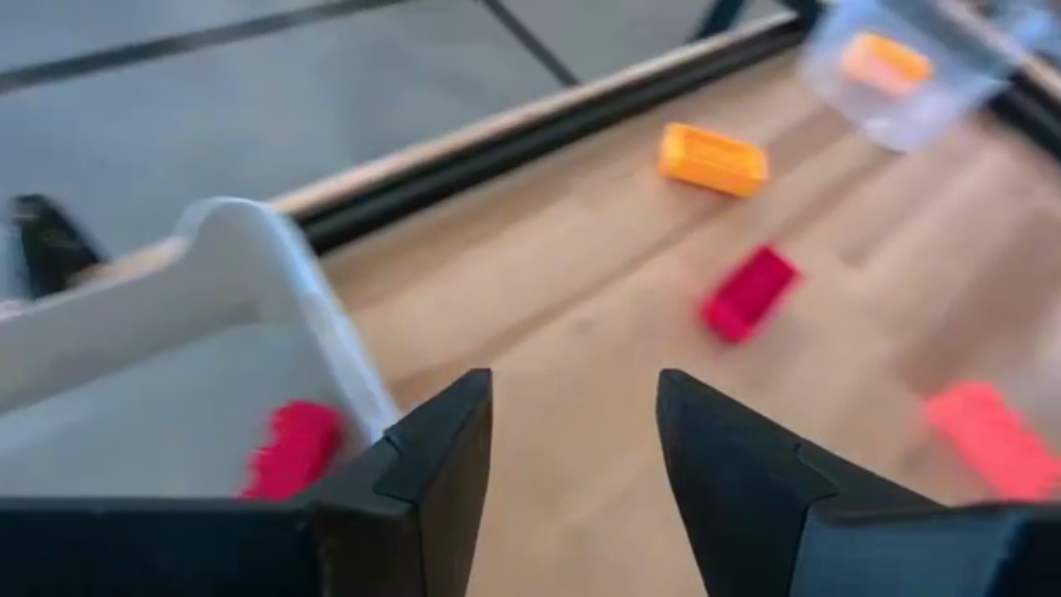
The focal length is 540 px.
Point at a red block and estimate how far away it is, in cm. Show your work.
Location: (735, 309)
Edge pixels: (729, 277), (769, 312)
Size in pixels = √((769 − 729)² + (312 − 277)²) = 53 px
Real size ≈ 3.0 cm
Depth = focal length × real size / size in pixels = 540 × 3.0 / 53 = 30.6 cm
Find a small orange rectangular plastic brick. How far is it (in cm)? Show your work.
Location: (705, 158)
Edge pixels: (662, 145), (767, 177)
Size in pixels = √((767 − 662)² + (177 − 145)²) = 110 px
Real size ≈ 7.4 cm
Depth = focal length × real size / size in pixels = 540 × 7.4 / 110 = 36.3 cm
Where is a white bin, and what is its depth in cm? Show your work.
Location: (901, 110)
Edge pixels: (804, 75), (1008, 75)
Size in pixels = 1008 − 804 = 204 px
Real size ≈ 16.8 cm
Depth = focal length × real size / size in pixels = 540 × 16.8 / 204 = 44.5 cm
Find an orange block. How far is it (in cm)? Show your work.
Location: (882, 63)
Edge pixels: (848, 48), (922, 81)
Size in pixels = √((922 − 848)² + (81 − 48)²) = 81 px
Real size ≈ 6.2 cm
Depth = focal length × real size / size in pixels = 540 × 6.2 / 81 = 41.3 cm
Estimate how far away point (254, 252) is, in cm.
20.9
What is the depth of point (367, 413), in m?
0.188
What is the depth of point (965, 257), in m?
0.407
